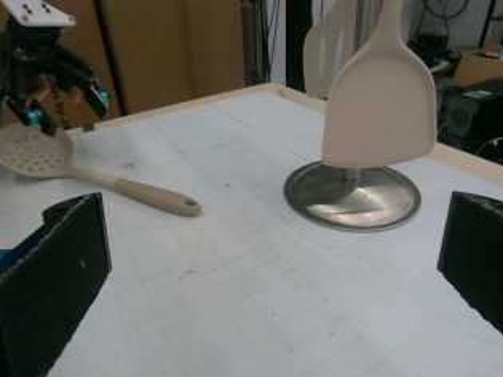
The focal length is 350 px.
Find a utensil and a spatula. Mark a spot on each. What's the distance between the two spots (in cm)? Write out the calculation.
Utensil: pixel (35, 154), depth ≈ 48.0 cm
Spatula: pixel (380, 107), depth ≈ 28.9 cm
Gap in the image plane ≈ 40.0 cm
Depth gap = 48.0 - 28.9 = 19.1 cm
Total distance = √(gap in the image plane² + depth gap²) = √(40.0² + 19.1²) = 44.3 cm
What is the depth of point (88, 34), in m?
1.72
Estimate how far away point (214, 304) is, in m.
0.28
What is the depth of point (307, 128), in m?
0.56
